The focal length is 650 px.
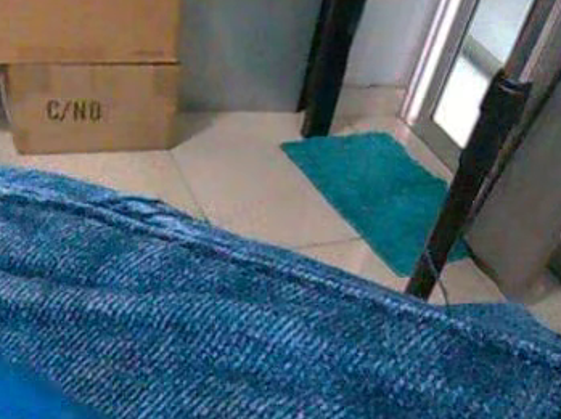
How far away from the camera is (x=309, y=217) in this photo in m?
1.558

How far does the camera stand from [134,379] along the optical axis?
91 mm

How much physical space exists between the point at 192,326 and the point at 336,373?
23 mm

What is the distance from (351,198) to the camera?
1.650 m

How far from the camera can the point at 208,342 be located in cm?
9.2

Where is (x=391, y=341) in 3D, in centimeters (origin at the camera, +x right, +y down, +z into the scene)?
(1.5, 1.8, 8.5)

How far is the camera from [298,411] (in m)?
0.082

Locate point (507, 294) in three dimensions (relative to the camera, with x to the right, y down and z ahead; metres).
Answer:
(0.522, 0.195, 1.421)

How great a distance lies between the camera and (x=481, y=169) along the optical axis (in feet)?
1.494

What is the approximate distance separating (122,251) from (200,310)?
22mm

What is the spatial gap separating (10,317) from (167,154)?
158.8 centimetres

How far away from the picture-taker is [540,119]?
1235 mm

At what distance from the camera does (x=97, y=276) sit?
0.107 metres

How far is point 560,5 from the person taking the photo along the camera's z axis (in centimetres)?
38.6

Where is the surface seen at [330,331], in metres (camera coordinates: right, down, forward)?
(0.007, 0.017, 0.088)
